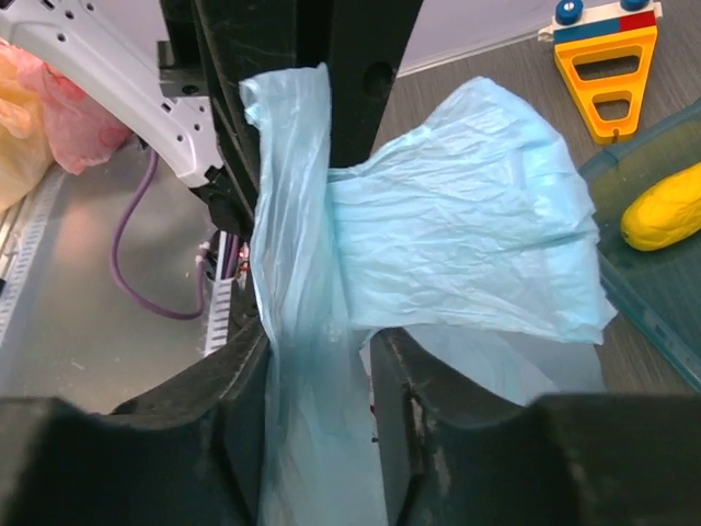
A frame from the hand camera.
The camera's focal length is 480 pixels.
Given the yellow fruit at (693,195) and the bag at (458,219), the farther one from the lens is the yellow fruit.
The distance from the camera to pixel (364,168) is 112 mm.
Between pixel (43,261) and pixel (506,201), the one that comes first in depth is pixel (506,201).
